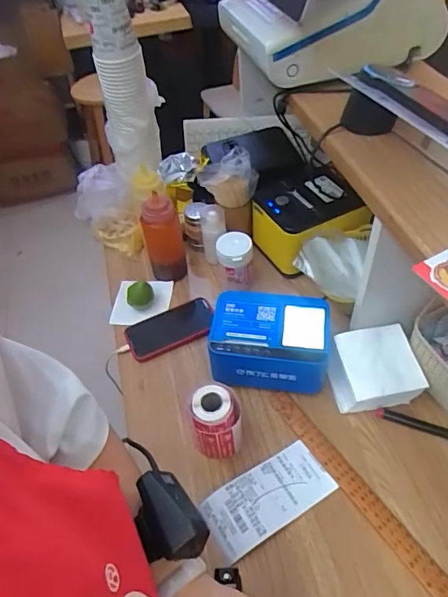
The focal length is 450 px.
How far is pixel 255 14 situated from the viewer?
0.859 m

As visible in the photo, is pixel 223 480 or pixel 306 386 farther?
pixel 306 386

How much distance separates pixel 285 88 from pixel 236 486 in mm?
677

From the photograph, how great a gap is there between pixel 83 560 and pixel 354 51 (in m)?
0.960

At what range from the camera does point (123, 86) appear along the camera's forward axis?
1.026 metres

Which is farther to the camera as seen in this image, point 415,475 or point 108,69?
point 108,69

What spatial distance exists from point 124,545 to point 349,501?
37.0cm

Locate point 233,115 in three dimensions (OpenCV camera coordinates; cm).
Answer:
(2.5, -50.0, 123.8)

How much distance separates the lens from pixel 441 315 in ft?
2.294

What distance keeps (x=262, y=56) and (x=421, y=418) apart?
64.9 centimetres

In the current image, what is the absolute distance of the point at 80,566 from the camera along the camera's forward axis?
26.0 centimetres

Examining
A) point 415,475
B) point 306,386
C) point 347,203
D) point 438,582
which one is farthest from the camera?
point 347,203

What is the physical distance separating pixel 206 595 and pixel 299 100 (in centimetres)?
77.7

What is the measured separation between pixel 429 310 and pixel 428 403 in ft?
0.451

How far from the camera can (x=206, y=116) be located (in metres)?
1.311

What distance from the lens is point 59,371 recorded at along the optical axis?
0.397 metres

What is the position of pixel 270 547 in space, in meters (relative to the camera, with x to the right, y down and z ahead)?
(0.057, 0.304, 0.550)

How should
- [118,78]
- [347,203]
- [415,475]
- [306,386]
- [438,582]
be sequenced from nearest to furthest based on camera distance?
1. [438,582]
2. [415,475]
3. [306,386]
4. [347,203]
5. [118,78]

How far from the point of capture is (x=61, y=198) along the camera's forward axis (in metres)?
2.386

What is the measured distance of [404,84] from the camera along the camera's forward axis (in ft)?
2.127

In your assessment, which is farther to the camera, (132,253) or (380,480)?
(132,253)

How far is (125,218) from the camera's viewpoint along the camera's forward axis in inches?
40.00

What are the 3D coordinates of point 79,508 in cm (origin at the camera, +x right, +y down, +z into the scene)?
(-8.9, 12.9, 27.8)
